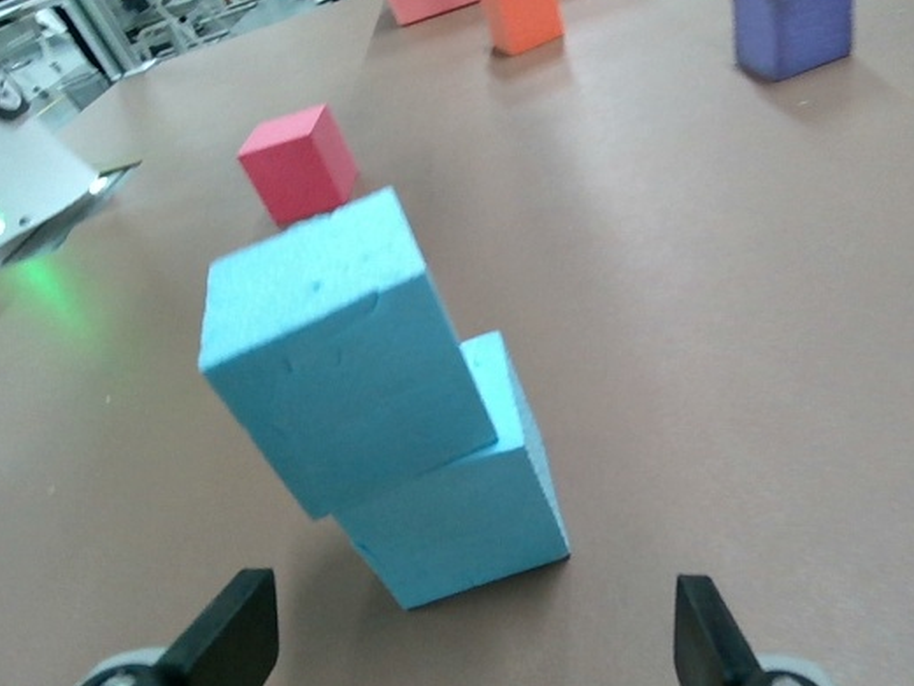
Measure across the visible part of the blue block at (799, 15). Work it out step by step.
Actual span ≈ 7.7 cm
Opposite edges: (734, 15), (851, 15)
Span in pixels = 851 - 734 = 117 px
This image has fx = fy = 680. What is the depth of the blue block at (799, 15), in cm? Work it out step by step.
Distance from the camera = focal length × actual span / span in pixels = 680 × 7.7 / 117 = 44.8 cm
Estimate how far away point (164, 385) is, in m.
0.39
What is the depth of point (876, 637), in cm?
18.8
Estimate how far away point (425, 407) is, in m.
0.18
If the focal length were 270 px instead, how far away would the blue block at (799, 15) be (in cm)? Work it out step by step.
Distance from the camera = focal length × actual span / span in pixels = 270 × 7.7 / 117 = 17.8 cm
